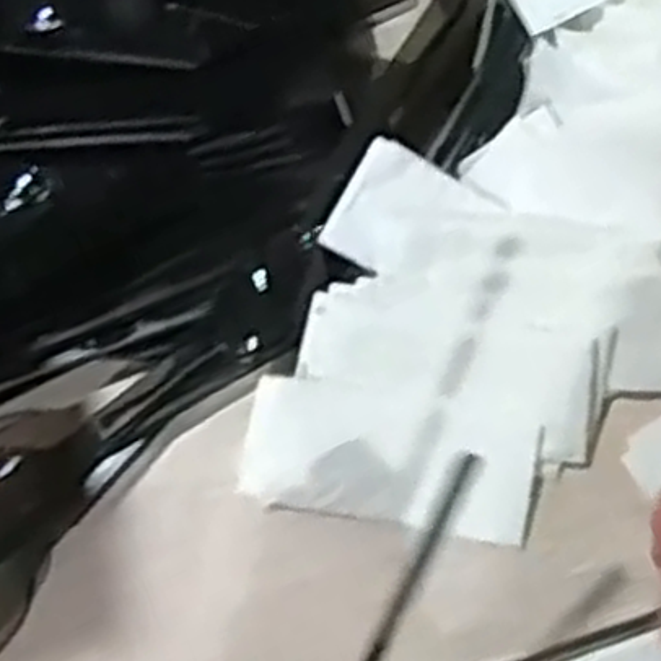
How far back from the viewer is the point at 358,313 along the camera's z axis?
415 mm

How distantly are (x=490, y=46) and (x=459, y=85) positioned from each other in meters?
0.019

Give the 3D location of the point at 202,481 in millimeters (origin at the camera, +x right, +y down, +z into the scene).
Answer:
(-43, 50, 435)

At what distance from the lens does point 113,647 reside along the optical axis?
0.422 meters

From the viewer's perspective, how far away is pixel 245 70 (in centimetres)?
44.9

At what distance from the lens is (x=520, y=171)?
418 mm

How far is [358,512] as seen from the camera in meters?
0.417

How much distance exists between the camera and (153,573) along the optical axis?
1.404 feet

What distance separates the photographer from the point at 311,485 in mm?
420

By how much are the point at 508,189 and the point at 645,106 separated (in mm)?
57

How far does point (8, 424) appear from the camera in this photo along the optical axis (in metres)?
0.449

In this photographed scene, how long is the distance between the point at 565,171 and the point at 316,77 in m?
0.104

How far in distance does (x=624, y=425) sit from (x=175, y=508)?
15.7 centimetres

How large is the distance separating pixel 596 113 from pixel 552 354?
0.281 feet

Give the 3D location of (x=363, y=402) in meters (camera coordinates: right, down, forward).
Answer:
(0.012, 0.024, 0.416)

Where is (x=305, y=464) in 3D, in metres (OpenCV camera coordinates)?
(-0.007, 0.044, 0.420)

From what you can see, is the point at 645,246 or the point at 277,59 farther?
the point at 277,59

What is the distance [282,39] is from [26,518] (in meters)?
0.190

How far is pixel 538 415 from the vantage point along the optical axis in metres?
0.413
